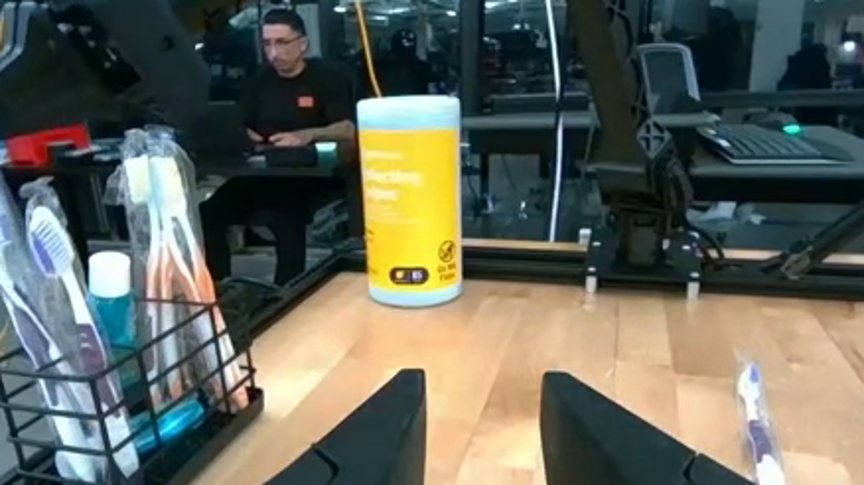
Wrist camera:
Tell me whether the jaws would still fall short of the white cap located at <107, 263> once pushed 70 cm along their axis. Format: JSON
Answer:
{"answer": false}
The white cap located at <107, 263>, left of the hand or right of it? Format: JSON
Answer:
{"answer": "left"}
